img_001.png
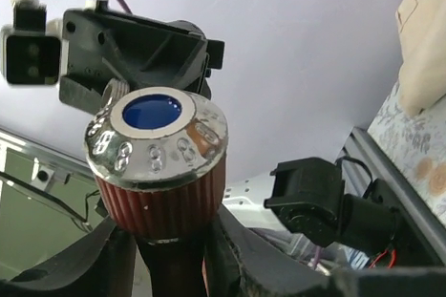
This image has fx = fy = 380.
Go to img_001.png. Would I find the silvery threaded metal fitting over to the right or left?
left

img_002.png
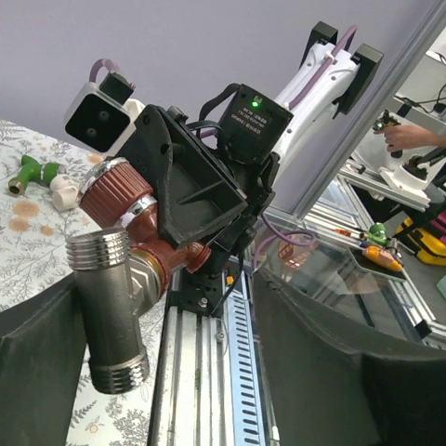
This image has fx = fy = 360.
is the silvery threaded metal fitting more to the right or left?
left

